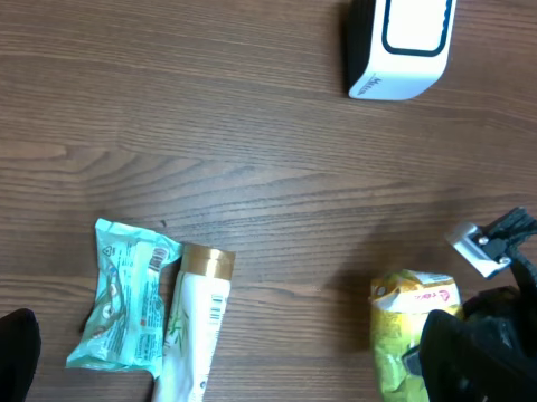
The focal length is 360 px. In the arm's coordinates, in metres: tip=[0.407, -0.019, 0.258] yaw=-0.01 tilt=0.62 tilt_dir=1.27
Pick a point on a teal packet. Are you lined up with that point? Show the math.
Teal packet: at (119, 346)
Where the gripper would land if it went straight down: (166, 273)
Gap right in the picture ≈ -0.038 m
Gap up in the picture ≈ -0.059 m
Picture right, in the arm's axes = (cos(yaw), sin(yaw)) = (cos(-0.01), sin(-0.01)) = (1.000, -0.010)
Picture up, in the arm's axes = (-sin(yaw), cos(yaw)) = (0.010, 1.000)
Move = gap right * picture right + gap up * picture up = -0.038 * (1.000, -0.010) + (-0.059) * (0.010, 1.000) = (-0.039, -0.059) m
Target = tip + move = (0.407, -0.019) + (-0.039, -0.059) = (0.368, -0.078) m
Length of the move = sqrt((-0.039)^2 + (-0.059)^2) = 0.071 m
Lined up (within 0.02 m)? 0.071 >= 0.02, so no
